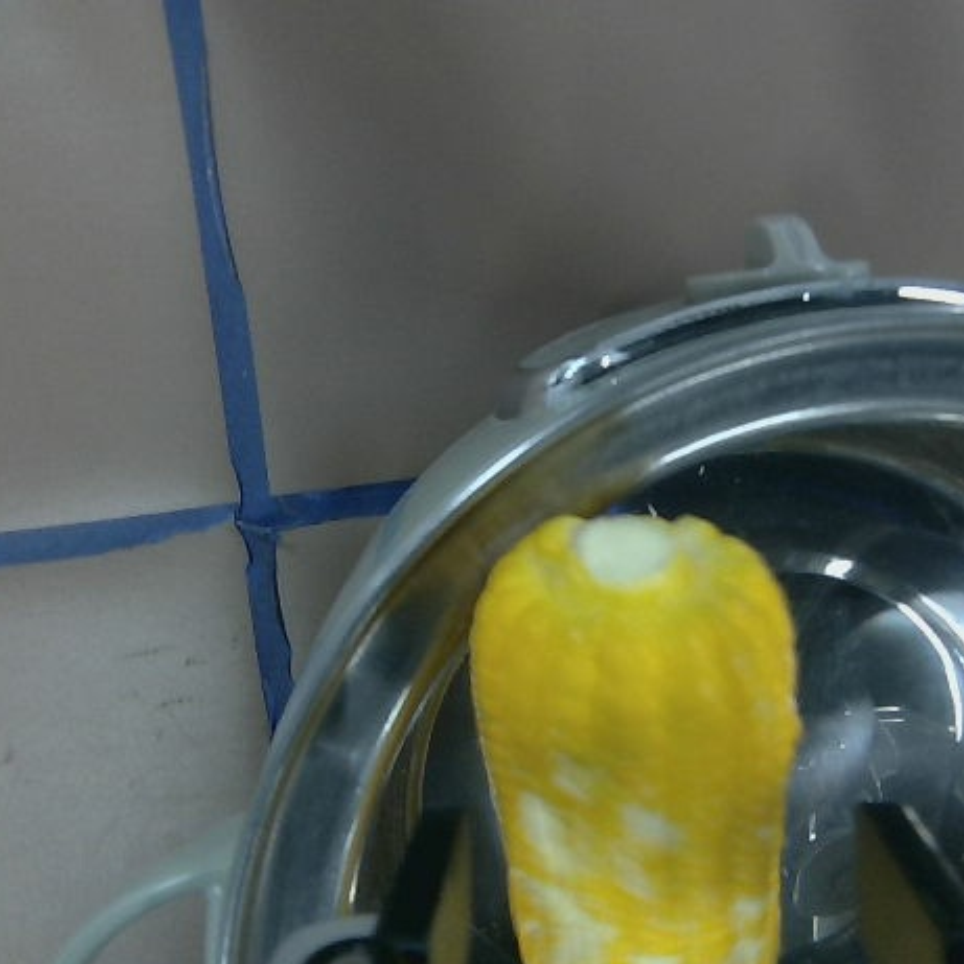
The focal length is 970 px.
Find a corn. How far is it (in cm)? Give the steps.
Pixel: (630, 636)
Edge pixels: (486, 760), (791, 760)
Size in pixels = 791 − 486 = 305 px
Actual size ≈ 5.0 cm
Depth = focal length × actual size ÷ size in pixels = 970 × 5.0 ÷ 305 = 15.9 cm
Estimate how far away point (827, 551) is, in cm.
25.6
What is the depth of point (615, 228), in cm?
28.6
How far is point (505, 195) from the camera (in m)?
0.282
